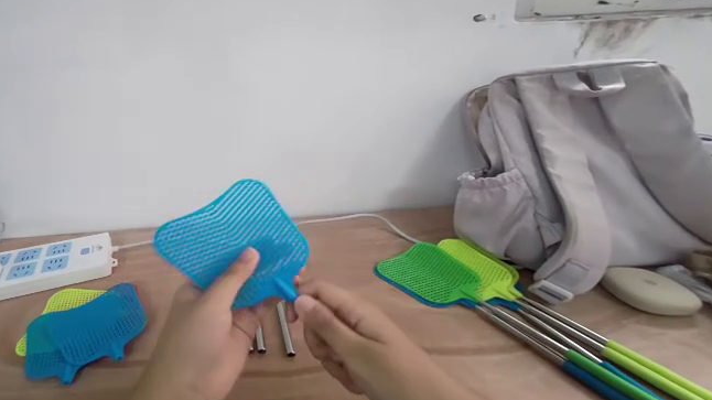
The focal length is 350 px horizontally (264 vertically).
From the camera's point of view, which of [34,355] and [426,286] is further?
[426,286]

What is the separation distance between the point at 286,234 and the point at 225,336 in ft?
0.316

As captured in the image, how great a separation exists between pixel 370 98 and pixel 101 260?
1.786 ft

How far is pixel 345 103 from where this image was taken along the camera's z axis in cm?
58.8

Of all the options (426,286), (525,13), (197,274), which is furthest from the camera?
(525,13)

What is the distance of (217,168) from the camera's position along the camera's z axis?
57.0 centimetres

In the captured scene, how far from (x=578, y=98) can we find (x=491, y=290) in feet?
1.255

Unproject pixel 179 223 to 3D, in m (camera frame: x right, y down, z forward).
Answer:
(-0.129, 0.028, 0.252)

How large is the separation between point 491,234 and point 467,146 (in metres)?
0.228

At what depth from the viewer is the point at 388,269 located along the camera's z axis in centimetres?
58.0

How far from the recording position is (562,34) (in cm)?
63.9

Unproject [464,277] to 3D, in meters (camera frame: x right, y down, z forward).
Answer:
(0.124, 0.121, 0.569)

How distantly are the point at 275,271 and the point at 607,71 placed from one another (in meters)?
0.591

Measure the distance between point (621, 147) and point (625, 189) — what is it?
0.256ft

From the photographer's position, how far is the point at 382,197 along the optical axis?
2.340 feet

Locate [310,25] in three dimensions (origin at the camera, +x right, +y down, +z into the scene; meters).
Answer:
(-0.055, -0.339, 0.475)

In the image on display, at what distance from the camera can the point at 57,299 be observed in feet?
1.407

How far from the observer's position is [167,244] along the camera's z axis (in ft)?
0.811

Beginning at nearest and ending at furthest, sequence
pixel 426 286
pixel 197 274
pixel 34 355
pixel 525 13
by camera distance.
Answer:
pixel 197 274 → pixel 34 355 → pixel 426 286 → pixel 525 13

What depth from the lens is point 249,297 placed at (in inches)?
10.99

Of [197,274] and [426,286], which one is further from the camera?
[426,286]

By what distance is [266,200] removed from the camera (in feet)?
0.950
